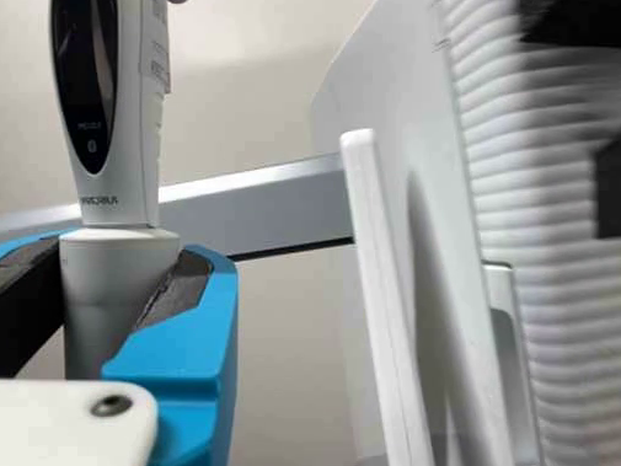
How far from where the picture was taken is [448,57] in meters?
0.24

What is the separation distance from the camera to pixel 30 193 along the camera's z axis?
105.0cm

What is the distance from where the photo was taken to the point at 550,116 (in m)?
0.21

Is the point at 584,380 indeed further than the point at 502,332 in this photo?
No

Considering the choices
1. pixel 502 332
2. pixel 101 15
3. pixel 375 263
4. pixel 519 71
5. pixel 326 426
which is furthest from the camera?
pixel 326 426

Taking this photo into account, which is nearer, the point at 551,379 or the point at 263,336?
the point at 551,379

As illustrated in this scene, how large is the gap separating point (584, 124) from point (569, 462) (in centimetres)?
12.8

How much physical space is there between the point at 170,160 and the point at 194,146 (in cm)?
5.6

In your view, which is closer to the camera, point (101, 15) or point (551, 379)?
point (101, 15)

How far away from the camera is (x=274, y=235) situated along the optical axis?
29.3 cm

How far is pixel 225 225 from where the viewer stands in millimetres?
299

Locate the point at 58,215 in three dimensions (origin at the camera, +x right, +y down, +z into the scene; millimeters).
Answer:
(-154, -11, 322)

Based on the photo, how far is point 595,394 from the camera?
21.1 centimetres

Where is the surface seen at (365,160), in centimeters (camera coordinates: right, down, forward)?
(3.0, -3.9, 28.7)

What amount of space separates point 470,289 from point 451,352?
0.05 m

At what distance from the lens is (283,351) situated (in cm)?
96.3

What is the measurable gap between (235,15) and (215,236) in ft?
2.67

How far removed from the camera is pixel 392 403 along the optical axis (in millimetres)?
255

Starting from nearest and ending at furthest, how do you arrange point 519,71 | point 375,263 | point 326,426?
point 519,71 < point 375,263 < point 326,426

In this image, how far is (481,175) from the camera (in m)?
0.23

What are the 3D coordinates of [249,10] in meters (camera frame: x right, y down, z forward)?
(-0.115, -0.418, 0.989)

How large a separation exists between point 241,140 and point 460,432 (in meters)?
0.79

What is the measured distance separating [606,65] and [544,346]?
109mm
